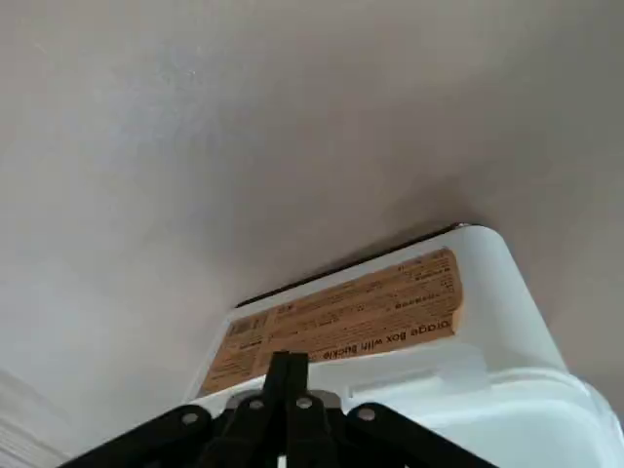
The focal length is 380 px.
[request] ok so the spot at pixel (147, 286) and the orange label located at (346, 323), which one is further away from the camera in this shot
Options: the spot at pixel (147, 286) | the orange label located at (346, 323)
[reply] the spot at pixel (147, 286)
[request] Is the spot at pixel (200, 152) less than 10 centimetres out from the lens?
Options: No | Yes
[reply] No
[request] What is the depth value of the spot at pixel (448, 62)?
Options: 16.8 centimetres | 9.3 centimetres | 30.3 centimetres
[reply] 16.8 centimetres
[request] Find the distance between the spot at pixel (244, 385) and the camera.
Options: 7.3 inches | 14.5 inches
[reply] 7.3 inches
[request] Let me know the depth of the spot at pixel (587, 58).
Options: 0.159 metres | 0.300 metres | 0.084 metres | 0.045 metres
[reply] 0.159 metres
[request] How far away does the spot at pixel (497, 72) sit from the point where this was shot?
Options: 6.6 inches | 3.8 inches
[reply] 6.6 inches
